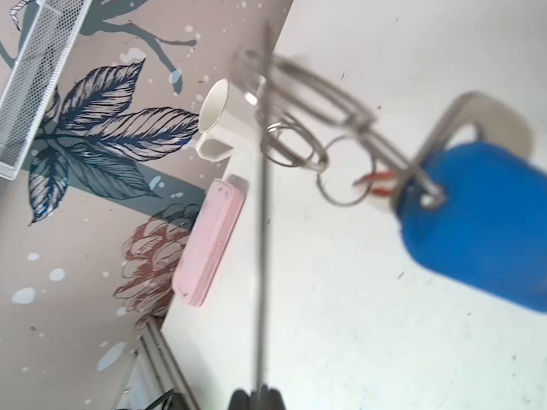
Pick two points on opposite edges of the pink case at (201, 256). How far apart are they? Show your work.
Real span ≈ 19.6 cm
Endpoints: (183, 300), (231, 185)
Span in pixels = √((231 - 183)² + (300 - 185)²) = 125 px
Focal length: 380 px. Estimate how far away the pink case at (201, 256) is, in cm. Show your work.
Distance = focal length · real span / span in pixels = 380 · 19.6 / 125 = 59.6 cm
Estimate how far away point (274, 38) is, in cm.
79.2
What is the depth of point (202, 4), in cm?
71.3
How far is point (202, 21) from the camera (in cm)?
71.9
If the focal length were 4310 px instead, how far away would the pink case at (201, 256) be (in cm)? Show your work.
Distance = focal length · real span / span in pixels = 4310 · 19.6 / 125 = 675.8 cm
